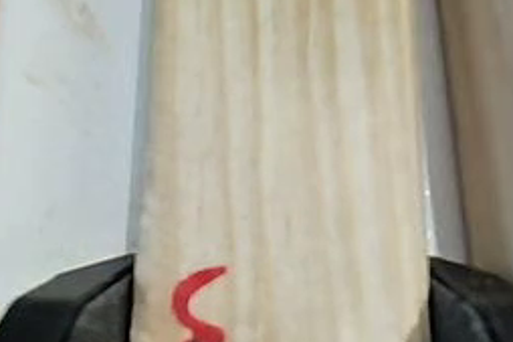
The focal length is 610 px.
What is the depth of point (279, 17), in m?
0.10
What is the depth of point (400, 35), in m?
0.09
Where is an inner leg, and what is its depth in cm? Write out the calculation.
Pixel: (285, 98)
Edge pixels: (138, 238), (427, 238)
Size in pixels = 427 - 138 = 289 px
Physical size ≈ 4.1 cm
Depth = focal length * physical size / size in pixels = 610 * 4.1 / 289 = 8.7 cm
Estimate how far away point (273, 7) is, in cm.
9.7
